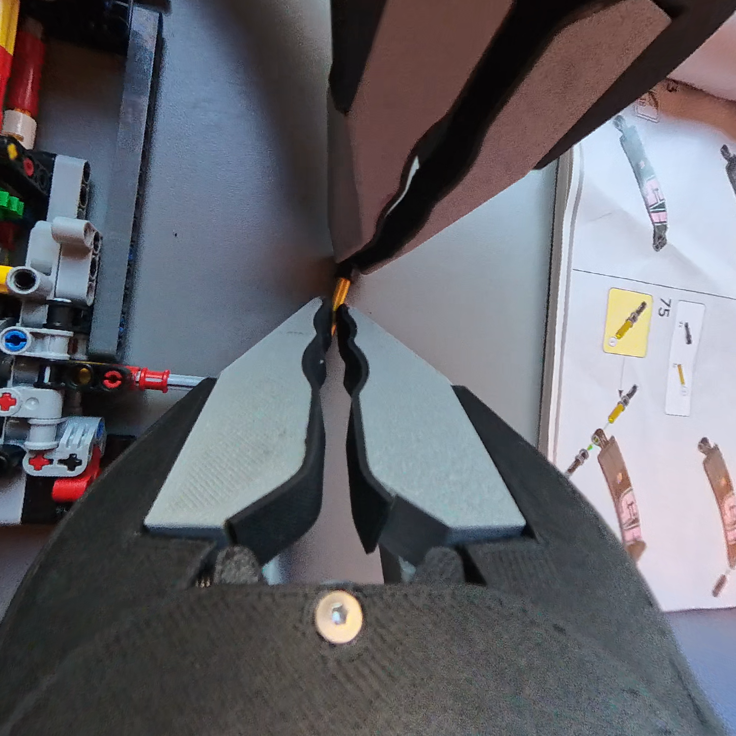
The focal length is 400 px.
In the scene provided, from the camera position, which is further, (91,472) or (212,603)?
(91,472)

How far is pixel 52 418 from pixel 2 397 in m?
0.012

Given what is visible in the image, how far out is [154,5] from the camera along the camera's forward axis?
12.7 cm

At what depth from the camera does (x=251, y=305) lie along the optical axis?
14.3cm

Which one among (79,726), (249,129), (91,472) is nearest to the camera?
(79,726)

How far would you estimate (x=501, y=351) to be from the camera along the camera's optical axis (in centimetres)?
17.8

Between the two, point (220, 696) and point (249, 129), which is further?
point (249, 129)

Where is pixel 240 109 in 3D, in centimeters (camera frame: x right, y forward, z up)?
(-4.8, 13.8, 9.7)

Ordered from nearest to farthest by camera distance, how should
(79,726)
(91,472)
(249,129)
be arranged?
(79,726), (91,472), (249,129)

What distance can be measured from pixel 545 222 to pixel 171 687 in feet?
0.662

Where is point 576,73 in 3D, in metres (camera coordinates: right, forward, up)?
(0.048, 0.092, 0.069)

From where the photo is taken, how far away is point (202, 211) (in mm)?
136

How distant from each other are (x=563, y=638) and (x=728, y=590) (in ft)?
0.785

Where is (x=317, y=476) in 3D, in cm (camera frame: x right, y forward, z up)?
(-1.1, 8.1, -2.1)

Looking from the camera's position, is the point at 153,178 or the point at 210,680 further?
the point at 153,178

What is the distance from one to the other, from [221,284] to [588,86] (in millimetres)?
121

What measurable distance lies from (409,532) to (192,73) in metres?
0.165

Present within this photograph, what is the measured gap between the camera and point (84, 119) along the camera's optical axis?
122 mm

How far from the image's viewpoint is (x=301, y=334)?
0.112 metres

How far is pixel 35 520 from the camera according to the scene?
10.7 cm

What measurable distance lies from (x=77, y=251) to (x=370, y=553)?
14.4 centimetres

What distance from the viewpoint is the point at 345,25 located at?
0.073 metres

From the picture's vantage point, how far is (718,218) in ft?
0.694
